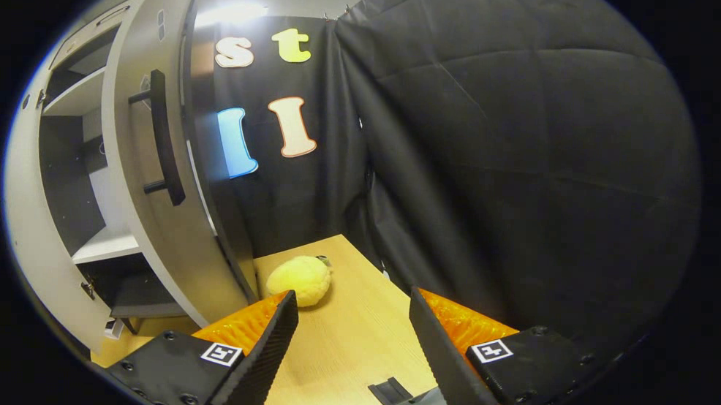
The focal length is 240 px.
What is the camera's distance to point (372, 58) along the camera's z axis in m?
0.85

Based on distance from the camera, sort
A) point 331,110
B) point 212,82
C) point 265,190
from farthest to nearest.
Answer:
point 331,110 > point 265,190 > point 212,82

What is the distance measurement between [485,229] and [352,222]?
2.228ft

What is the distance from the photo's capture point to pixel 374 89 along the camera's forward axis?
0.94 m

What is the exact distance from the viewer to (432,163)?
2.663 feet

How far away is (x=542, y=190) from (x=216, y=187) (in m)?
0.77

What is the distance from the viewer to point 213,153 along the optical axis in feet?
1.48

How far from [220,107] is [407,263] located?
3.678 ft

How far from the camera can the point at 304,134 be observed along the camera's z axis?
3.319 ft

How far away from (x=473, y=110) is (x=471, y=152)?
0.14m

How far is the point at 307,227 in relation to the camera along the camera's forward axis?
1058mm

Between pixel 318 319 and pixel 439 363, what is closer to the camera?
pixel 439 363

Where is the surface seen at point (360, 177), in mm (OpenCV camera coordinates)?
(2, -140, 1137)

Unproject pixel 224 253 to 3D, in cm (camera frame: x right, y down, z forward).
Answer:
(-26.7, 11.7, 39.6)

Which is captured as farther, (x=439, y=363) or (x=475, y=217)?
(x=475, y=217)

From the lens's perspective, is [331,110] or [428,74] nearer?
[428,74]

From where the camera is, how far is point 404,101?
779 millimetres

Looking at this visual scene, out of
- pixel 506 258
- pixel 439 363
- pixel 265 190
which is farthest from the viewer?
pixel 265 190

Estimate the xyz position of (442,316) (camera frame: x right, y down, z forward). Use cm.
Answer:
(4.5, 6.9, 10.6)

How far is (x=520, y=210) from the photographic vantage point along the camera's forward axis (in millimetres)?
545

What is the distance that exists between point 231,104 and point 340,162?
0.59m

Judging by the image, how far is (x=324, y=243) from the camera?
963mm

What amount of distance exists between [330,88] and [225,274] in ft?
3.50
